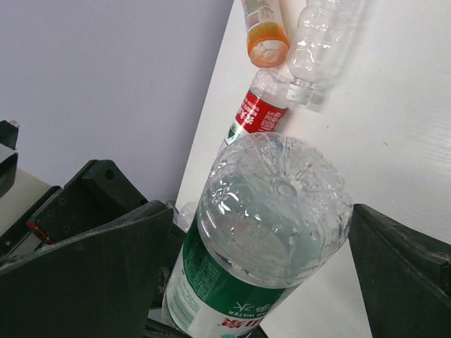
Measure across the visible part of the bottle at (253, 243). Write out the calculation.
True span ≈ 5.7 cm
Opposite edges: (202, 193), (296, 286)
Apparent span = sqrt((296 - 202)^2 + (286 - 193)^2) = 132 px
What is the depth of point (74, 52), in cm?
60.2
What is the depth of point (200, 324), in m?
0.16
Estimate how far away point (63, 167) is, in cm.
67.4
